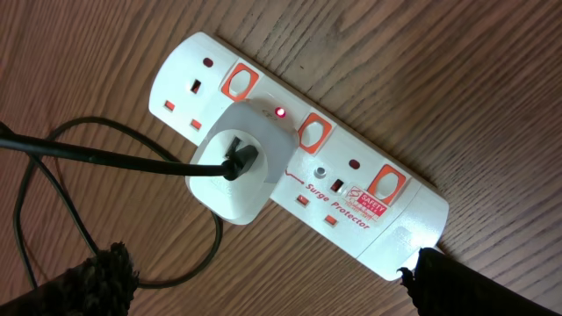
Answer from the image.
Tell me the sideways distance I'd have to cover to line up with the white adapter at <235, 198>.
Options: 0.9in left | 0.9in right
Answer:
0.9in left
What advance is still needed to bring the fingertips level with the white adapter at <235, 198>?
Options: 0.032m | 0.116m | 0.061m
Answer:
0.061m
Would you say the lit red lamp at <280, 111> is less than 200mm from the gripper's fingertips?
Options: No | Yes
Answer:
Yes
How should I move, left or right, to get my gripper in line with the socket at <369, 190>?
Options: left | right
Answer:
right
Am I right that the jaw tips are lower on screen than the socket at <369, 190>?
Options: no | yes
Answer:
yes
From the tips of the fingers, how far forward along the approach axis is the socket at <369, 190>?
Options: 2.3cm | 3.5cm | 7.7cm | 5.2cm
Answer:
7.7cm
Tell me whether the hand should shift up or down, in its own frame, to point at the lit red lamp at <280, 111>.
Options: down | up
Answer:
up
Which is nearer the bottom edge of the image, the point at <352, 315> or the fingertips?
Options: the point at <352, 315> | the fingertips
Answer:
the point at <352, 315>
